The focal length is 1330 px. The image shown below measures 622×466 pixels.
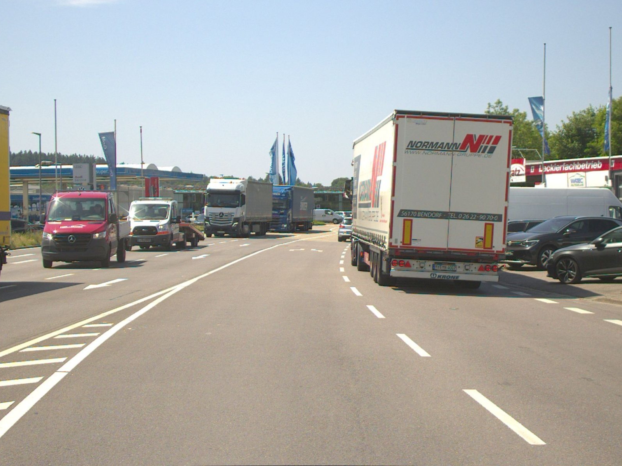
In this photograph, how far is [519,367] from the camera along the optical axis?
570 inches

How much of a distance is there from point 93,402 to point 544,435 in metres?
3.79

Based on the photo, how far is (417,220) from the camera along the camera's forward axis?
28202mm

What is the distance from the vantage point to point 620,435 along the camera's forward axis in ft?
32.6

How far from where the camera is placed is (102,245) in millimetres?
39386

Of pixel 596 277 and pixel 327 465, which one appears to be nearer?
pixel 327 465

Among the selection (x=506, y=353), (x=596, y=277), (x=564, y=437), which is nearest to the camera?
(x=564, y=437)

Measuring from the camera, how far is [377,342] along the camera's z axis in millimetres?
17222

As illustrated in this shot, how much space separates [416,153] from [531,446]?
19.1 m

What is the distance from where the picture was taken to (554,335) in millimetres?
18598

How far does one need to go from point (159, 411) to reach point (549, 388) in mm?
4034

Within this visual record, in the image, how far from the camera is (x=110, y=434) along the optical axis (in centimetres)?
960

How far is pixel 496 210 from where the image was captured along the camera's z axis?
1109 inches

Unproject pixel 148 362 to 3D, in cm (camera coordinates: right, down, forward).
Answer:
(-175, 138, 1434)

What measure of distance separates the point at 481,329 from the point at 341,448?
10588mm

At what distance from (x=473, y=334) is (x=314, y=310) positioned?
4.86 m

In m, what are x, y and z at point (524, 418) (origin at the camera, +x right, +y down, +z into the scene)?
(1.70, 1.48, 10.66)

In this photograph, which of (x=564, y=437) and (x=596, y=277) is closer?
(x=564, y=437)

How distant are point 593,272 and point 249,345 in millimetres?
16595

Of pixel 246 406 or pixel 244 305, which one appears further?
pixel 244 305

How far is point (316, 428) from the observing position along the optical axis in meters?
10.1

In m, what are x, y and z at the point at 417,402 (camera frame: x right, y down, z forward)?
(0.93, 1.47, 11.62)

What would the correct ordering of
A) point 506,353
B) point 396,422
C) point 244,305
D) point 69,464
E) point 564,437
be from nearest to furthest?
point 69,464
point 564,437
point 396,422
point 506,353
point 244,305
